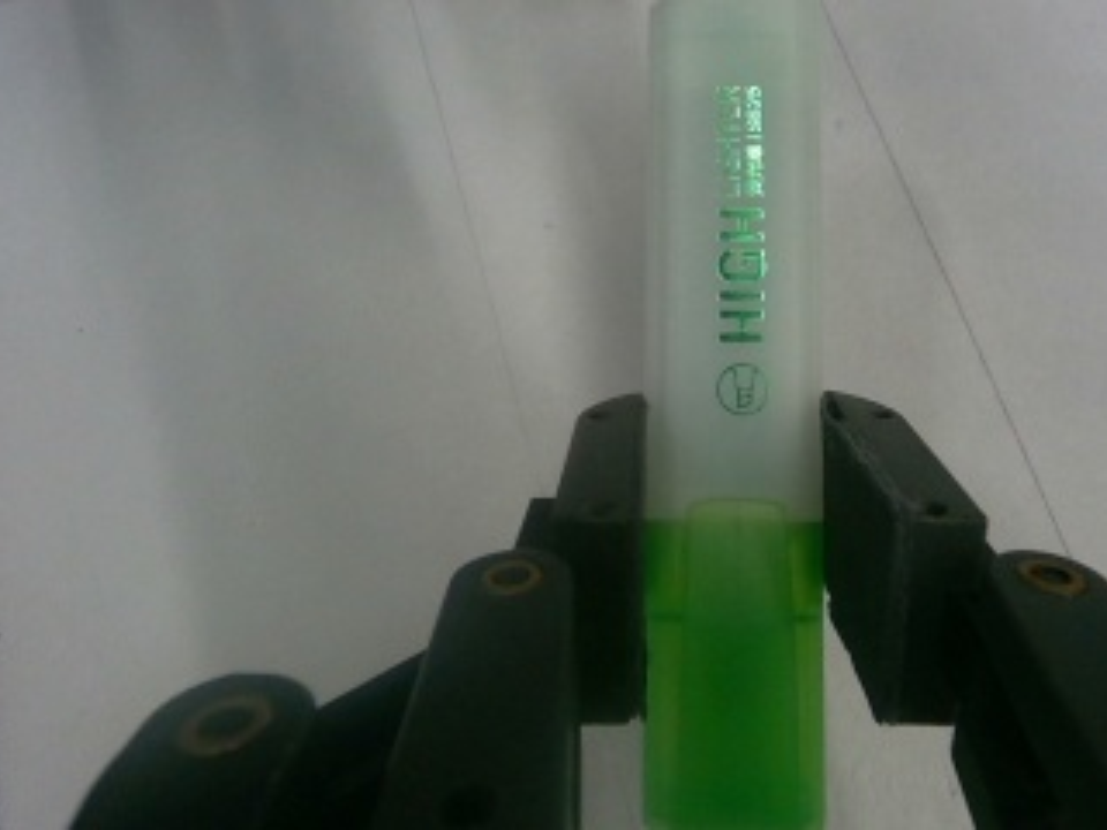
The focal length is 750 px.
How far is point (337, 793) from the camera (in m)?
0.060
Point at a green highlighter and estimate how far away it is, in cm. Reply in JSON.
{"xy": [735, 717], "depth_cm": 7.9}
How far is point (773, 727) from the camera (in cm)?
8.0
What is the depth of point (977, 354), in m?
0.151
